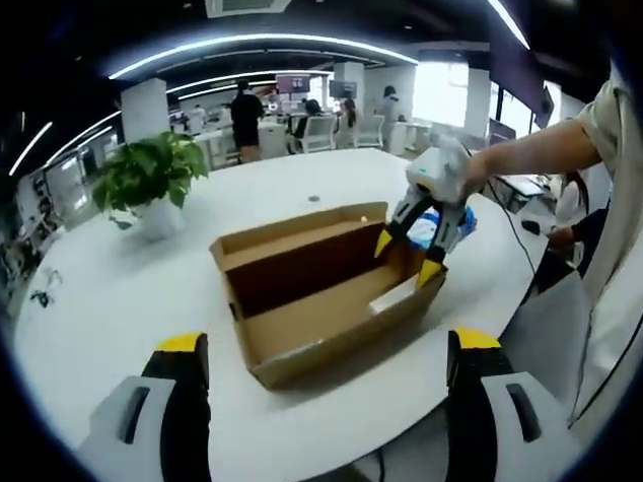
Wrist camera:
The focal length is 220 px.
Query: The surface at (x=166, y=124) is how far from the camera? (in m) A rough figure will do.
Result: Maybe 3.7 m.
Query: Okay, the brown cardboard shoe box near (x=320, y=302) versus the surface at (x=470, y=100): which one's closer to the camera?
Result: It's the brown cardboard shoe box near (x=320, y=302).
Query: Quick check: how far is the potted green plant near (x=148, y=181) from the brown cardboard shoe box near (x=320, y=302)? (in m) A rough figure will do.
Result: roughly 0.5 m
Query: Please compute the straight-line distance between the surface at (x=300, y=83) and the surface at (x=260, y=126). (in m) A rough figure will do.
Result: About 1.0 m.
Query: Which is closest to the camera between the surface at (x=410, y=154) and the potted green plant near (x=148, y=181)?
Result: It's the potted green plant near (x=148, y=181).
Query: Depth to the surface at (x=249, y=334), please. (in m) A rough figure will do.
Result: About 0.3 m.
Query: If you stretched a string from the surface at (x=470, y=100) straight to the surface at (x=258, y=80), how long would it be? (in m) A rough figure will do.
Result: I get 5.6 m.
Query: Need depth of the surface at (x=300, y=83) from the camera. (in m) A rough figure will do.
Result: It's roughly 2.7 m from the lens.
